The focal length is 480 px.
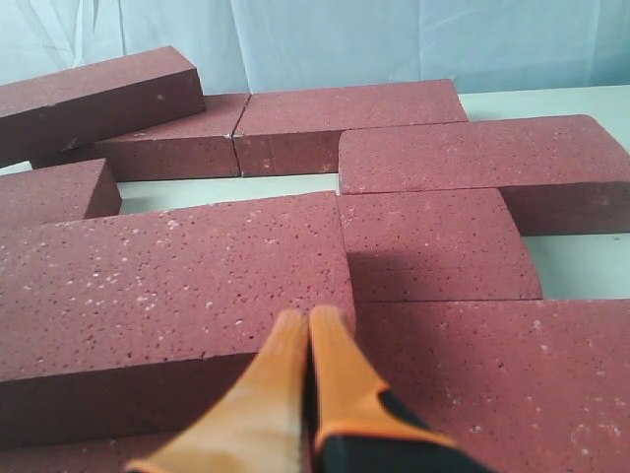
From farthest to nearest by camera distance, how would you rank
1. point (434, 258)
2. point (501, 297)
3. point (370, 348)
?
point (434, 258), point (501, 297), point (370, 348)

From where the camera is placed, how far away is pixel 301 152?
507 mm

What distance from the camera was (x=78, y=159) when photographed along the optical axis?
521mm

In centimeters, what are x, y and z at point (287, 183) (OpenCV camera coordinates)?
(-2.7, -3.4, 50.9)

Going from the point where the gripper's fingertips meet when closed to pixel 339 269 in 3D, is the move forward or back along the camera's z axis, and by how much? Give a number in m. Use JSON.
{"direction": "forward", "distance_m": 0.123}

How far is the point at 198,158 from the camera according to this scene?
51.8 centimetres

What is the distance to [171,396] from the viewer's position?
22.3 cm

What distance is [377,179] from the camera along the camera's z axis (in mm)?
406

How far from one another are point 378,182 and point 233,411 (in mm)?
340

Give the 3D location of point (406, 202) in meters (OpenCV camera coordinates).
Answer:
(0.072, -0.011, 0.374)

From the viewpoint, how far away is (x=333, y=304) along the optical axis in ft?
0.737

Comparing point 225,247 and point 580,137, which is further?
point 580,137

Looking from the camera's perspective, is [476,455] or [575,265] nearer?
[476,455]

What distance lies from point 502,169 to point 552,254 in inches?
3.05

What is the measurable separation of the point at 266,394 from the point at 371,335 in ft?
0.663

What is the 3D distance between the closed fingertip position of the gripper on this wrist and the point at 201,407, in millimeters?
133

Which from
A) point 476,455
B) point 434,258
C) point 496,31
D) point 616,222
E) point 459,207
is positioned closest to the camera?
point 476,455

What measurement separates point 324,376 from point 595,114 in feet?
1.958

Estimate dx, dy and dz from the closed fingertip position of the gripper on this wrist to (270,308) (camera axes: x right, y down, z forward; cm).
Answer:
(-2.0, 1.1, 10.6)

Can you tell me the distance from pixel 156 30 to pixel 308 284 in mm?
587

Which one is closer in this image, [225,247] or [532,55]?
[225,247]

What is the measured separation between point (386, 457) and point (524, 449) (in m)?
0.189

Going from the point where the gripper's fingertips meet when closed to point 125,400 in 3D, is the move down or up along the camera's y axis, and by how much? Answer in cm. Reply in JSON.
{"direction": "down", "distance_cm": 5.2}

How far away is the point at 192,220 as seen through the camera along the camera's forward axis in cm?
29.2

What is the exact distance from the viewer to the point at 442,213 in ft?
1.175

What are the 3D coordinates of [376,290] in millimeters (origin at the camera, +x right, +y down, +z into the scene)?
(39, 46, 301)

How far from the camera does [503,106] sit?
610mm
